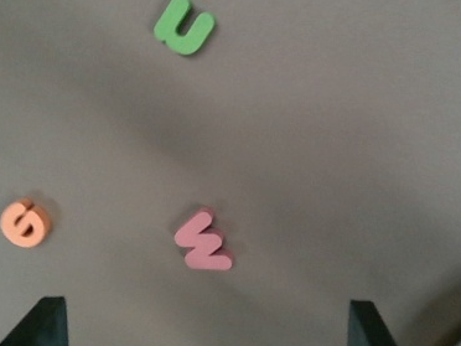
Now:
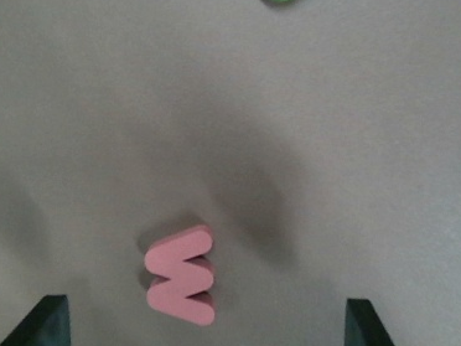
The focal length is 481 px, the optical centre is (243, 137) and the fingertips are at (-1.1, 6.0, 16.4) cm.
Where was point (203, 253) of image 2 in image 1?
[209, 225]
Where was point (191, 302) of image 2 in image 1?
[214, 257]
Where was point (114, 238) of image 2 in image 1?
[154, 232]
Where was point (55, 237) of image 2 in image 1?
[120, 242]
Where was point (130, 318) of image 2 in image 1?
[181, 277]
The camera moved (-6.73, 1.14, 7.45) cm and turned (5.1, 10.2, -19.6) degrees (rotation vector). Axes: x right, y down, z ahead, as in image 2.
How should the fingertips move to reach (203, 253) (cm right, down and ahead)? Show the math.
In image 1: (209, 225)
Lens distortion: small
With the camera's turn undone = (209, 225) rotated by (-5.1, -10.2, 19.6) degrees = (84, 241)
Shift in x = 84 − 203 = -119 px
Pixels from centre = 84 − 243 = -159 px
Depth = (focal length × move right − pixels from centre × move ahead) ÷ shift = (481 × (-6.73) − (-159) × 7.45) ÷ (-119) = (-3237.13 − (-1184.55)) ÷ (-119) = -2052.58 ÷ (-119) = 17.2 cm
Right of the camera = (x − centre x) × depth ÷ focal length = (203 − 243) × 17.2 ÷ 481 = -1.4 cm
Down from the camera = (y − centre y) × depth ÷ focal length = (253 − 137) × 17.2 ÷ 481 = 4.1 cm
Offset = (right, down, depth) − fingertips = (-1.4, 4.1, 17.2) − (-1.1, 6.0, 16.4) = (-0.3, -1.9, 0.8) cm
If I closed now, would that point be between the fingertips? maybe
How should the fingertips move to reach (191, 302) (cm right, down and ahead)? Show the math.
In image 1: (214, 257)
Lens distortion: small
With the camera's turn undone = (214, 257) rotated by (-5.1, -10.2, 19.6) degrees = (77, 275)
Shift in x = 77 − 191 = -114 px
Pixels from centre = 77 − 243 = -166 px
Depth = (focal length × move right − pixels from centre × move ahead) ÷ shift = (481 × (-6.73) − (-166) × 7.45) ÷ (-114) = (-3237.13 − (-1236.7)) ÷ (-114) = -2000.43 ÷ (-114) = 17.5 cm
Right of the camera = (x − centre x) × depth ÷ focal length = (191 − 243) × 17.5 ÷ 481 = -1.9 cm
Down from the camera = (y − centre y) × depth ÷ focal length = (302 − 137) × 17.5 ÷ 481 = 6.0 cm
Offset = (right, down, depth) − fingertips = (-1.9, 6.0, 17.5) − (-1.1, 6.0, 16.4) = (-0.8, 0.0, 1.1) cm
If I closed now, would that point be between the fingertips? maybe
